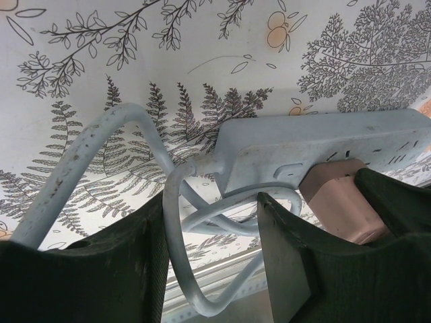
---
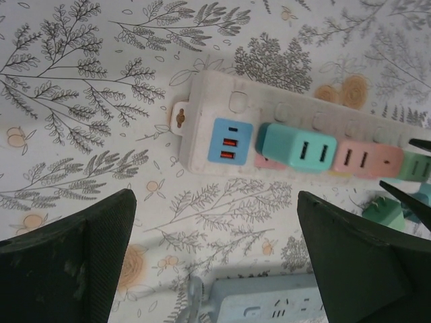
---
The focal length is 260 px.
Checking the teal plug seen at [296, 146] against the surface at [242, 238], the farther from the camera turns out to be the surface at [242, 238].
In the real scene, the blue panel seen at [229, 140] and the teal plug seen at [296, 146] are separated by 0.05 metres, point to point.
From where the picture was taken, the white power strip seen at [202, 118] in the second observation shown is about 0.19 metres away.
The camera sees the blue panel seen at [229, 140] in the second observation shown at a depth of 0.21 metres.
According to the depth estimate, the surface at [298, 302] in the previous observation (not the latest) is 0.08 metres from the camera.
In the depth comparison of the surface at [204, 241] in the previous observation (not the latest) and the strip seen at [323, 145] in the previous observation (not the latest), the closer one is the strip seen at [323, 145] in the previous observation (not the latest).
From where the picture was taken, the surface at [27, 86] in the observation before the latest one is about 0.10 metres away.
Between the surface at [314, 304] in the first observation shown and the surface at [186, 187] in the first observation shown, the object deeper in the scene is the surface at [186, 187] in the first observation shown.
